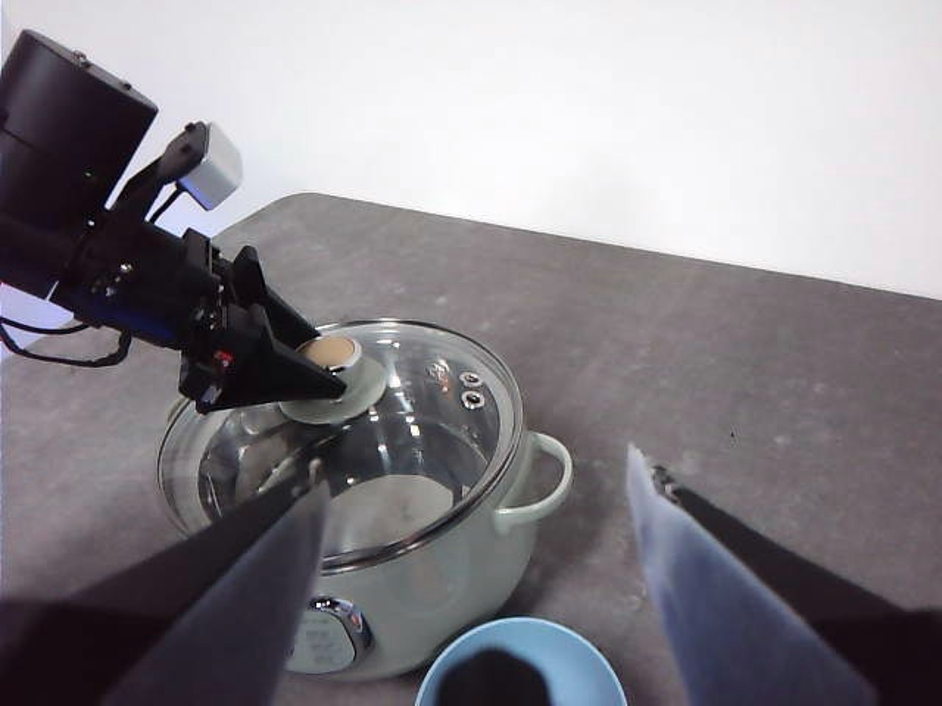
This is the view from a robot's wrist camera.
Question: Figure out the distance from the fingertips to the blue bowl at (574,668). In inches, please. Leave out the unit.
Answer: 12.6

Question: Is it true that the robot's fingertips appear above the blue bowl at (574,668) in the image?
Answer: yes

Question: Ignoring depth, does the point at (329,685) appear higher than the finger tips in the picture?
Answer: no

